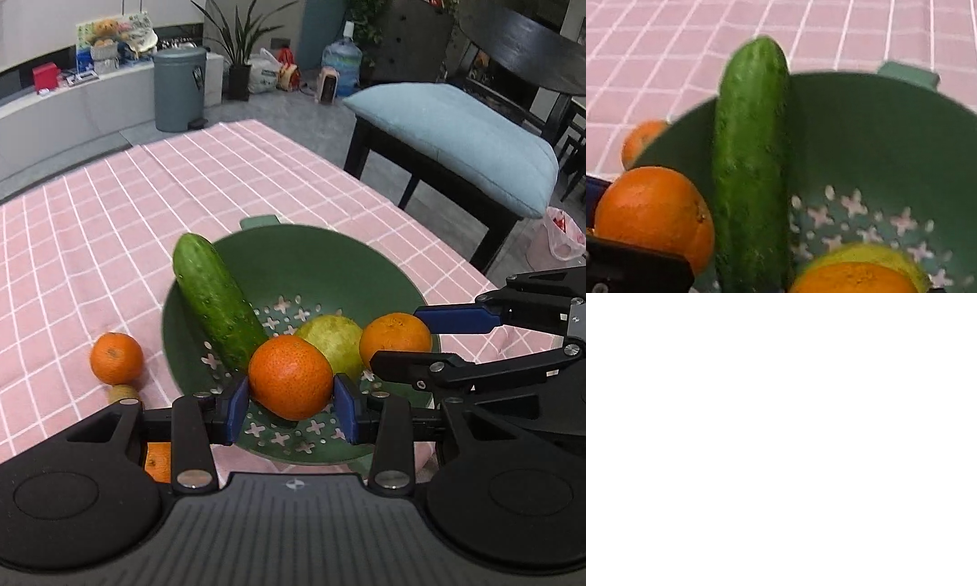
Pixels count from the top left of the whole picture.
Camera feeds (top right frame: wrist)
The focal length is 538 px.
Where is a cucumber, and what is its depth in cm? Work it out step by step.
Pixel: (753, 178)
Endpoints: (713, 178), (787, 179)
Apparent span = √((787 - 713)² + (179 - 178)²) = 74 px
Physical span ≈ 3.4 cm
Depth = focal length · physical span / apparent span = 538 · 3.4 / 74 = 24.7 cm
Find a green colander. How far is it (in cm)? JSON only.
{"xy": [971, 192], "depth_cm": 26.7}
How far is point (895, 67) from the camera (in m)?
0.280
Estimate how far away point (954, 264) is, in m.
0.281
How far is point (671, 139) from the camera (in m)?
0.254
